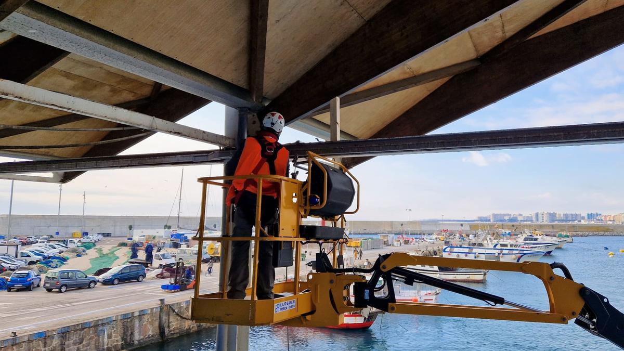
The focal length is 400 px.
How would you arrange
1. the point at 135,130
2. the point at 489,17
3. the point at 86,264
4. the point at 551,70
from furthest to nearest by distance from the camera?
the point at 86,264
the point at 135,130
the point at 551,70
the point at 489,17

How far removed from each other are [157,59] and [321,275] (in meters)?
3.75

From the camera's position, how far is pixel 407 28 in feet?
20.6

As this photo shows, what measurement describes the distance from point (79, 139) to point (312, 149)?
713cm

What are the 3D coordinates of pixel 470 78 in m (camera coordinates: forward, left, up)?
(8.93, -3.57, 2.17)

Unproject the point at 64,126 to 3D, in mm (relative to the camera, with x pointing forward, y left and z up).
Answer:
(9922, 6179, 1219)

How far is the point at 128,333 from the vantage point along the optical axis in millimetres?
21516

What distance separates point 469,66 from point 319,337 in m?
25.3

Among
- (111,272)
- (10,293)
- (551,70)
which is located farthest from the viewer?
(111,272)

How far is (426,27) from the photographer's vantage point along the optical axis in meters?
6.08

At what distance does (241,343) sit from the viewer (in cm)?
743

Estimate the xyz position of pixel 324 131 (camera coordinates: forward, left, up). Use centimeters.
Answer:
(1091, -34, 120)

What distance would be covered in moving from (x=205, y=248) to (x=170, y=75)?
5219 centimetres

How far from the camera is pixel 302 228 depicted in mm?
4785

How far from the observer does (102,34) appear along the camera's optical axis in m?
4.93

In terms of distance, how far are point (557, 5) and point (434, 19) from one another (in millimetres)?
2615

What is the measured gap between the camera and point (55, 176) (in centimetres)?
1212

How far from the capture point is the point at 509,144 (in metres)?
6.21

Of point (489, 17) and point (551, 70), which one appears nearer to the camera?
point (489, 17)

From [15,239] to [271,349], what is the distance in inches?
2066

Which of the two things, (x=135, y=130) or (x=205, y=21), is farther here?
(x=135, y=130)

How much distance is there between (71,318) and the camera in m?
19.9

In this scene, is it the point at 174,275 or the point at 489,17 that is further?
the point at 174,275
